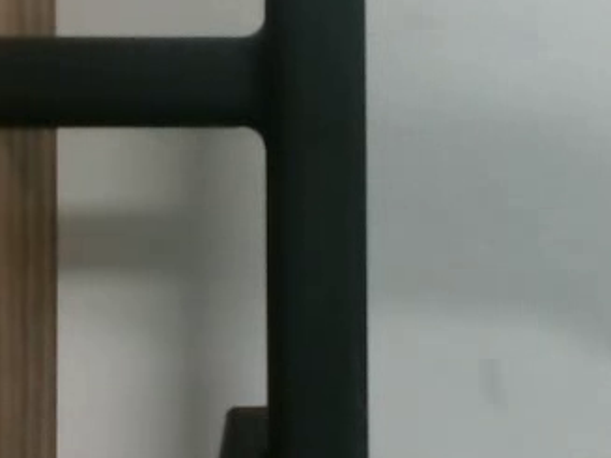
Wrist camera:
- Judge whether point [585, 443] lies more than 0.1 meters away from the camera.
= yes
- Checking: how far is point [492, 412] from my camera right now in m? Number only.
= 0.252
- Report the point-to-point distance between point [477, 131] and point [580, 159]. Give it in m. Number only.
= 0.024
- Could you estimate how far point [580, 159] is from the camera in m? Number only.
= 0.253
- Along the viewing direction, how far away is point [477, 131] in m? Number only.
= 0.253
